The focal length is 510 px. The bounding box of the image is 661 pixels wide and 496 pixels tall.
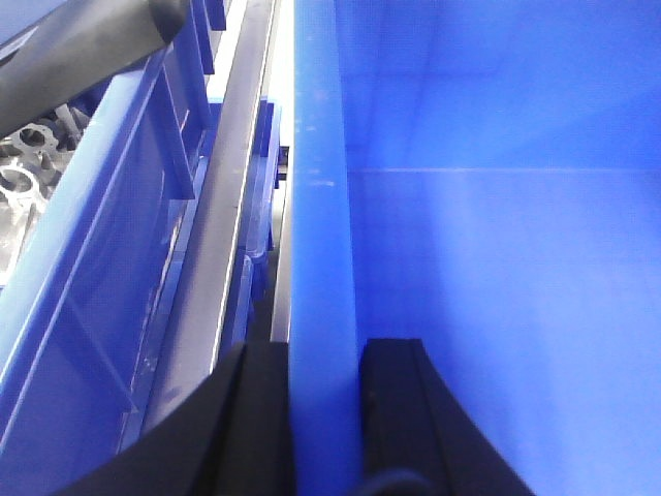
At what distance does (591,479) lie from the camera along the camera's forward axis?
24.8 cm

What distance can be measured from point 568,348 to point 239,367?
0.244 m

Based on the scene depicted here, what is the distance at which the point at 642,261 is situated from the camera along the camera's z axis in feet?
1.030

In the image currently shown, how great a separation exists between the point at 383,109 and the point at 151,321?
0.672ft

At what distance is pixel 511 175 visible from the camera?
341 millimetres

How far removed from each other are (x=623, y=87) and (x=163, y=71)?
0.870ft

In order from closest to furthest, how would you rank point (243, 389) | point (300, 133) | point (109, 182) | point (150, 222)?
point (243, 389) < point (300, 133) < point (109, 182) < point (150, 222)

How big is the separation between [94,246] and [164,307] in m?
0.140

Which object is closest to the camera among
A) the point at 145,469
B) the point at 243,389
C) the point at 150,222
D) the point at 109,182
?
the point at 145,469

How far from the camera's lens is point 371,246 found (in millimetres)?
315

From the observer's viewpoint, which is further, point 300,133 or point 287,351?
point 300,133

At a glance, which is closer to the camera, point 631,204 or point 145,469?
point 145,469

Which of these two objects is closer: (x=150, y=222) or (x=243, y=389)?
(x=243, y=389)

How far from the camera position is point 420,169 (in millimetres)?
342

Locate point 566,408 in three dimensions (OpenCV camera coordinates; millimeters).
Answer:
(128, 95, 266)

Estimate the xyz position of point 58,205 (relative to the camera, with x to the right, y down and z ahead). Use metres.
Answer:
(-0.102, -0.007, 0.201)

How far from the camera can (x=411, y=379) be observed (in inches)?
3.65

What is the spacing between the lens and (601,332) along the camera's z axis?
11.41 inches

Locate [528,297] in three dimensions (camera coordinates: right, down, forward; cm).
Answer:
(12.2, 4.3, 30.0)

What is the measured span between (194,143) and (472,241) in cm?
26.5

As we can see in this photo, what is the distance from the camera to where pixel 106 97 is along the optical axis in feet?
0.848

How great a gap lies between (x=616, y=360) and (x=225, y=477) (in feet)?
0.901

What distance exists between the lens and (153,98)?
298 millimetres
